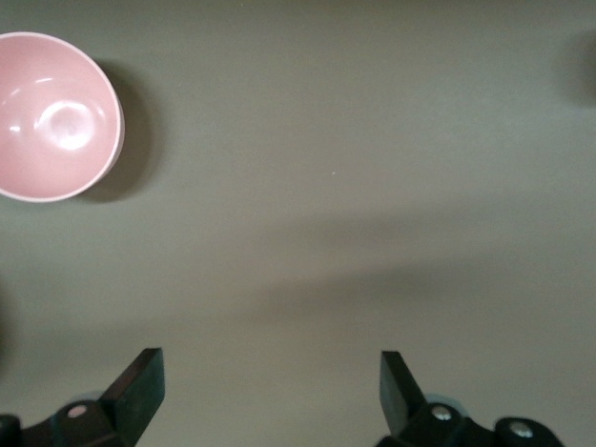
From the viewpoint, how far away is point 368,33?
373 millimetres

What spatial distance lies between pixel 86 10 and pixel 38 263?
250mm

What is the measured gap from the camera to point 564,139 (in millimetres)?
403

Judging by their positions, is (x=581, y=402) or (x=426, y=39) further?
(x=581, y=402)

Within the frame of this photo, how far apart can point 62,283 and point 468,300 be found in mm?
435

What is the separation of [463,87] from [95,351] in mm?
476

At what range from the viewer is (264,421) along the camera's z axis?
405mm

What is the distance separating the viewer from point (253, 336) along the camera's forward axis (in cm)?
39.4

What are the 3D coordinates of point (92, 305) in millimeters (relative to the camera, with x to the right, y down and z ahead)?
(-212, 84, 377)

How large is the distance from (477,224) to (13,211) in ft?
1.575

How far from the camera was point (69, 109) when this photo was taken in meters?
0.347

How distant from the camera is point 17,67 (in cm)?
32.1

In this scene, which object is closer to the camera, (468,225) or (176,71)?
(176,71)

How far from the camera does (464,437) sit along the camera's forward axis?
9.8cm

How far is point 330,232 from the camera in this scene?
0.390 metres

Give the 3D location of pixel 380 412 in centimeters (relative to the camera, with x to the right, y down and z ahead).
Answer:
(9.5, 21.5, 41.6)

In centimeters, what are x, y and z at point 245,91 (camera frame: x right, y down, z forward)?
(-5.2, -13.1, 36.9)

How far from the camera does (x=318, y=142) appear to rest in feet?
1.248

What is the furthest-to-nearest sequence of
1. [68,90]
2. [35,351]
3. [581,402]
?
[581,402] > [35,351] > [68,90]

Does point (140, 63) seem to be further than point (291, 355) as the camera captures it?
No

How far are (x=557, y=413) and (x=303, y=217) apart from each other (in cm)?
39.1

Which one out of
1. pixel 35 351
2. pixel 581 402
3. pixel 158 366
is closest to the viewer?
pixel 158 366

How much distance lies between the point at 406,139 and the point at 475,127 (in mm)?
77
